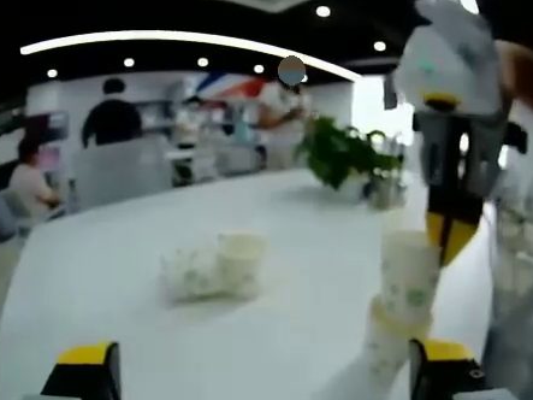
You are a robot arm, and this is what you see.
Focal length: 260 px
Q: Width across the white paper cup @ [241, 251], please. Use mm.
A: My estimate is 61 mm.
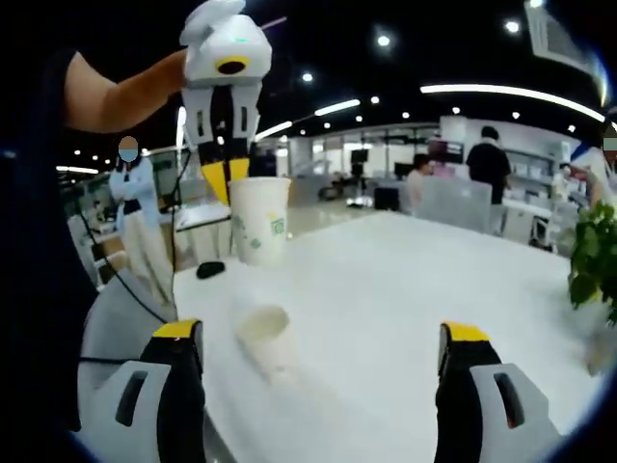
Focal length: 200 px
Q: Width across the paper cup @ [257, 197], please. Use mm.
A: My estimate is 56 mm.
